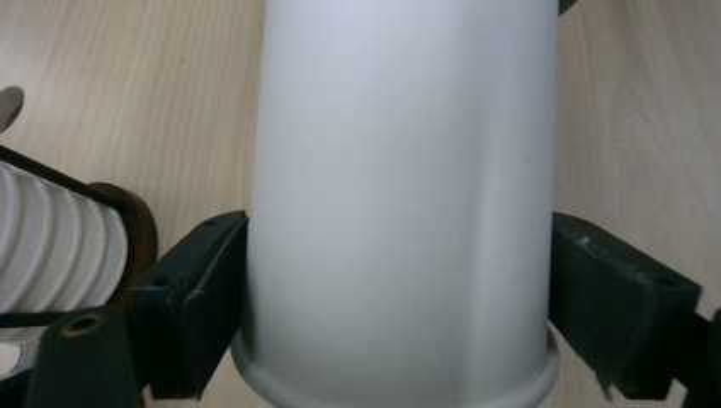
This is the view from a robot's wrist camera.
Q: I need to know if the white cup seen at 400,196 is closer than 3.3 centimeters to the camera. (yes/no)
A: No.
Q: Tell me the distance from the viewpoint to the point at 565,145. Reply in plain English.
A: Judging by eye, the point at 565,145 is 16.9 centimeters from the camera.
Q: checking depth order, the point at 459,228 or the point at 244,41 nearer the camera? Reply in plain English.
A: Of the two, the point at 459,228 and the point at 244,41, the one nearest the camera is the point at 459,228.
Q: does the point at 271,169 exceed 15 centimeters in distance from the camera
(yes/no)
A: No.
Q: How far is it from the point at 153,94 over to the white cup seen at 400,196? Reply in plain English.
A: Between the point at 153,94 and the white cup seen at 400,196, the distance is 26.4 centimeters.
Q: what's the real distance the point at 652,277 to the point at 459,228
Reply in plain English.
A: The distance of the point at 652,277 from the point at 459,228 is about 3.4 centimeters.
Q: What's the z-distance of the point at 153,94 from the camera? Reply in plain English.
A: The picture puts the point at 153,94 at a depth of 26.3 centimeters.
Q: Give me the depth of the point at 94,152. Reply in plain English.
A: The point at 94,152 is at a depth of 26.2 centimeters.
